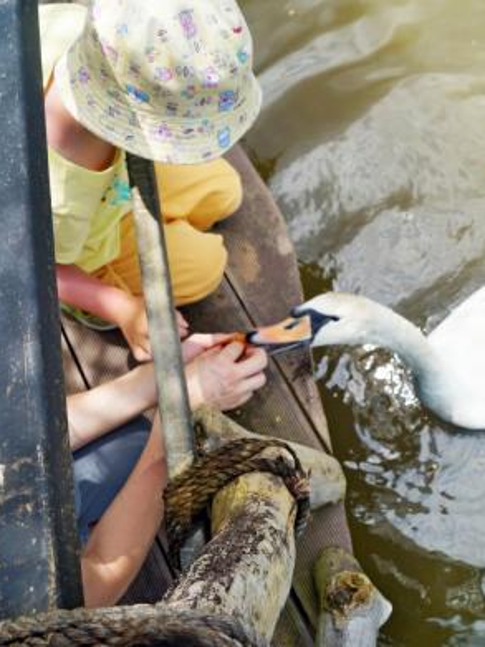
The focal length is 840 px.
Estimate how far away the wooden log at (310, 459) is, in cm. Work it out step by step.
Endpoints: (195, 412), (345, 494)
Actual size ≈ 36.9 cm
Apparent size = √((345 − 195)² + (494 − 412)²) = 171 px
Depth = focal length × actual size ÷ apparent size = 840 × 36.9 ÷ 171 = 181.3 cm
